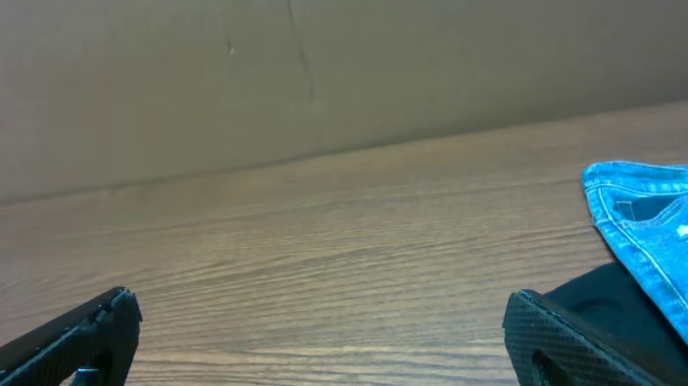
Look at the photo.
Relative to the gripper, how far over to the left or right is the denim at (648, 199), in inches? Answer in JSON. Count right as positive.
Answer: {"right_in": 11.9}
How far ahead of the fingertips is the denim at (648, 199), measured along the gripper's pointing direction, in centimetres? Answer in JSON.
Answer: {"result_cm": 24.5}
